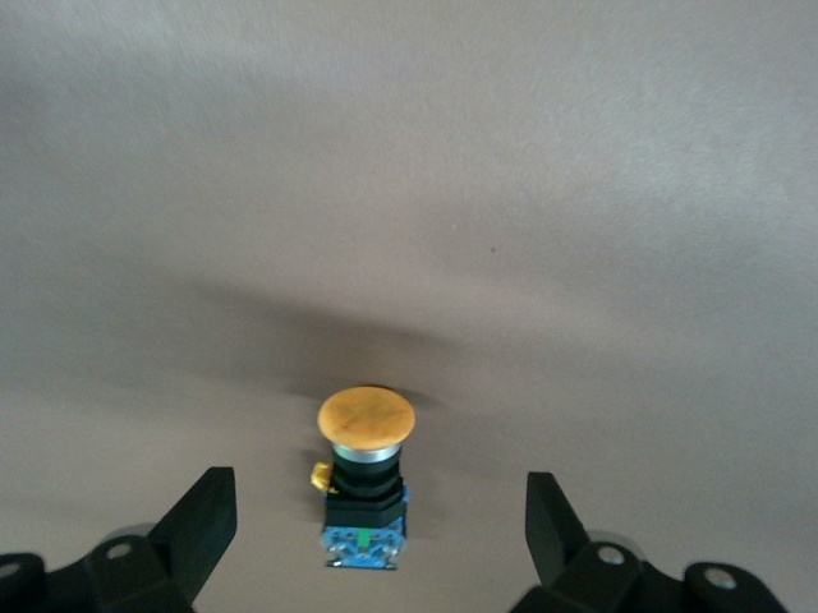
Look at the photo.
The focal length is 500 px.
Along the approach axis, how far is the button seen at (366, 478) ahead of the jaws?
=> 3.9 centimetres
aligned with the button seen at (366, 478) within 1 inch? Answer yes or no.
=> yes
